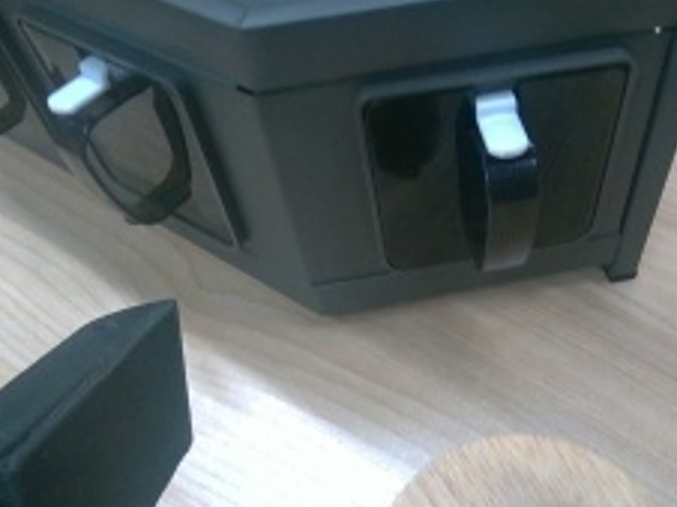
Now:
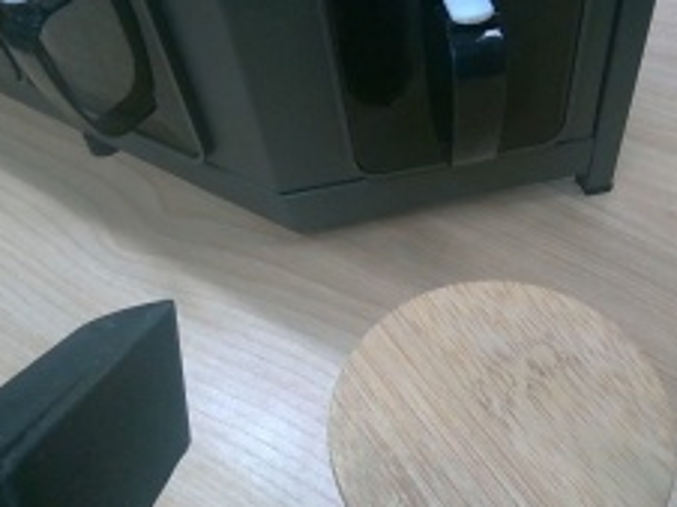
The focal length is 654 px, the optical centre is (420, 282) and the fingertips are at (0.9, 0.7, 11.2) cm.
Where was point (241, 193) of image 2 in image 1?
[272, 278]
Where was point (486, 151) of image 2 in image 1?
[517, 257]
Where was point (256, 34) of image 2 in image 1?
[295, 153]
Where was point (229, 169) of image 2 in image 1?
[261, 257]
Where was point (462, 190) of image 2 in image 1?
[490, 279]
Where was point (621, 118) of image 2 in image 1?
[648, 217]
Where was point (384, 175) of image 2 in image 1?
[413, 271]
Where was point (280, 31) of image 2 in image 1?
[319, 150]
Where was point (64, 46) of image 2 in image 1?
[106, 136]
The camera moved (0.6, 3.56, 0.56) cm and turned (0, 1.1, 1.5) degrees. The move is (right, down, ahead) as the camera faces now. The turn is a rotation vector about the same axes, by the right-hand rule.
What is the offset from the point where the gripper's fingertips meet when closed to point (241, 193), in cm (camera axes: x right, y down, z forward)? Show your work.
Same point in image 1: (272, 278)
Lens distortion: small
With the camera's turn undone = (272, 278) rotated by (0, -1.1, -1.5) degrees = (259, 282)
Disparity in y = 282 - 193 = 89 px
Pixels from centre = 282 - 282 = 0 px
Depth = (focal length * move down - pixels from centre * move ahead) / disparity = (654 * 3.56 - 0 * 0.56) / 89 = (2328.24 - 0) / 89 = 2328.24 / 89 = 26.2 cm
Right of the camera = (x - centre x) * depth / focal length = (241 - 420) * 26.2 / 654 = -7.2 cm
Down from the camera = (y - centre y) * depth / focal length = (193 - 282) * 26.2 / 654 = -3.6 cm
From the fingertips = (right, down, depth) - fingertips = (-7.2, -3.6, 26.2) - (0.9, 0.7, 11.2) = (-8.1, -4.3, 15.0) cm
Would closing now pinch that exact spot? no
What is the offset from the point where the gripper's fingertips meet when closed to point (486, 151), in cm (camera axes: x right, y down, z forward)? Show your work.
Same point in image 1: (517, 257)
Lens distortion: small
With the camera's turn undone = (517, 257) rotated by (0, -1.1, -1.5) degrees = (504, 255)
Disparity in y = 255 - 151 = 104 px
Pixels from centre = 255 - 282 = -27 px
Depth = (focal length * move down - pixels from centre * move ahead) / disparity = (654 * 3.56 - (-27) * 0.56) / 104 = (2328.24 - (-15.12)) / 104 = 2343.36 / 104 = 22.5 cm
Right of the camera = (x - centre x) * depth / focal length = (486 - 420) * 22.5 / 654 = 2.3 cm
Down from the camera = (y - centre y) * depth / focal length = (151 - 282) * 22.5 / 654 = -4.5 cm
From the fingertips = (right, down, depth) - fingertips = (2.3, -4.5, 22.5) - (0.9, 0.7, 11.2) = (1.4, -5.2, 11.3) cm
Would closing now pinch that exact spot? no
